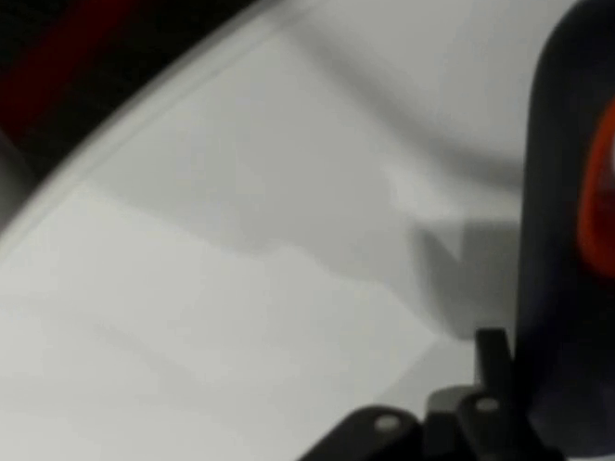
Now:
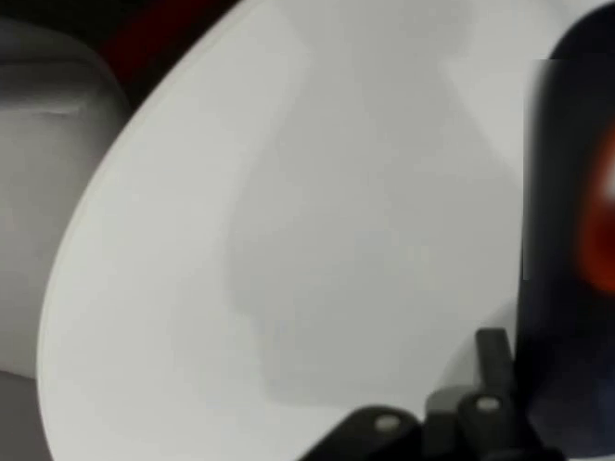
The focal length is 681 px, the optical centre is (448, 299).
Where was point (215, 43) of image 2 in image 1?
[45, 209]
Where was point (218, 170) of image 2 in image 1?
[85, 356]
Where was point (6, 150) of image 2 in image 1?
out of view
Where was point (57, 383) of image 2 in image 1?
out of view
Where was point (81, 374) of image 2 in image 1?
out of view
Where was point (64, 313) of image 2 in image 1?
out of view
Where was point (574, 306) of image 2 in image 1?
moved
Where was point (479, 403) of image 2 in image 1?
on the gripper
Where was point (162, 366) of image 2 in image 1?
out of view
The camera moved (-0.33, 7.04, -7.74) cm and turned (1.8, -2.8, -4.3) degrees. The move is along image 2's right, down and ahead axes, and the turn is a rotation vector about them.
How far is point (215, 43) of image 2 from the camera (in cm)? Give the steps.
Match in image 1: (45, 209)
Lens distortion: small
With the camera's turn undone = (45, 209) rotated by (-1.8, 2.8, 4.3) degrees = (97, 205)
Disparity in y = 205 − 43 = 162 px
Pixels from centre = 205 − 299 = -94 px
Depth = (focal length × move down − pixels from centre × move ahead) / disparity = (681 × 7.04 − (-94) × (-7.74)) / 162 = (4794.24 − 727.56) / 162 = 4066.68 / 162 = 25.1 cm
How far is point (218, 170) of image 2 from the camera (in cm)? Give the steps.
Match in image 1: (85, 356)
Lens distortion: small
With the camera's turn undone = (85, 356) rotated by (-1.8, 2.8, 4.3) degrees = (122, 350)
Disparity in y = 350 − 170 = 180 px
Pixels from centre = 350 − 299 = 51 px
Depth = (focal length × move down − pixels from centre × move ahead) / disparity = (681 × 7.04 − 51 × (-7.74)) / 180 = (4794.24 − (-394.74)) / 180 = 5188.98 / 180 = 28.8 cm
